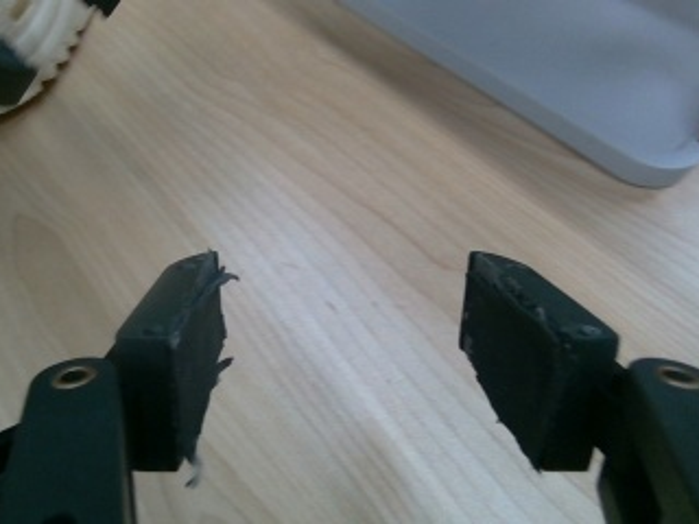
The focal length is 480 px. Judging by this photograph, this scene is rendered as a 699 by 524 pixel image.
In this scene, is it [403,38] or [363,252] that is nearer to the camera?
[363,252]

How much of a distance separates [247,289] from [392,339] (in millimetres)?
61

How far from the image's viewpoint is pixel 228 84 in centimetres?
25.4

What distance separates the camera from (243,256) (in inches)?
7.85

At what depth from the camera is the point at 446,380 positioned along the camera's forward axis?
0.580 feet

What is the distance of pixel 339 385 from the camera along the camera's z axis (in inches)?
6.84

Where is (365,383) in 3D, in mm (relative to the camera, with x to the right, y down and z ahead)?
(6, 44, 175)

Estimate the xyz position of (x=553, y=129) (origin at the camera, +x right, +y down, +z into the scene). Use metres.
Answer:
(0.098, -0.064, 0.238)

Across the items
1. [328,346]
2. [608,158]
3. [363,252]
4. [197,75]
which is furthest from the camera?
[197,75]

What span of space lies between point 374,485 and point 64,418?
0.12 meters

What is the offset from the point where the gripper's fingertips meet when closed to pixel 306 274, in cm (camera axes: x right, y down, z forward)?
(-1.6, -0.1, 8.4)

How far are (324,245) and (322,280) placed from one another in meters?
0.02

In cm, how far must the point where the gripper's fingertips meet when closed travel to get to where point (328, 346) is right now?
7.4

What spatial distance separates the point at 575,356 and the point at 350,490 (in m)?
0.11

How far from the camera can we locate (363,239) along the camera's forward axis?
0.21m

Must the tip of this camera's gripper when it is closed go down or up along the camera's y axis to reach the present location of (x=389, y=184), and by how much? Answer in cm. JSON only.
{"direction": "up", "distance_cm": 4.2}

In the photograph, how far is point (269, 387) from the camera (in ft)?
0.56

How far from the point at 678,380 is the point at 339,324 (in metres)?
0.13

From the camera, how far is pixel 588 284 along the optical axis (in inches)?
7.87

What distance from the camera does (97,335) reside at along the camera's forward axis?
0.18 metres

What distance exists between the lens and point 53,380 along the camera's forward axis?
0.06 m

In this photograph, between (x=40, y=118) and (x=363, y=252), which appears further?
(x=40, y=118)

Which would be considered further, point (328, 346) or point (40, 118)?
point (40, 118)

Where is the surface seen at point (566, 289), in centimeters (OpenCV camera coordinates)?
(8.6, 1.1, 19.9)

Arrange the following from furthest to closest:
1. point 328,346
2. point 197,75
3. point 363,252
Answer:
1. point 197,75
2. point 363,252
3. point 328,346

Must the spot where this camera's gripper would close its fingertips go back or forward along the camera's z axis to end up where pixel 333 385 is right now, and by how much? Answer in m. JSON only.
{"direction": "forward", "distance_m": 0.061}
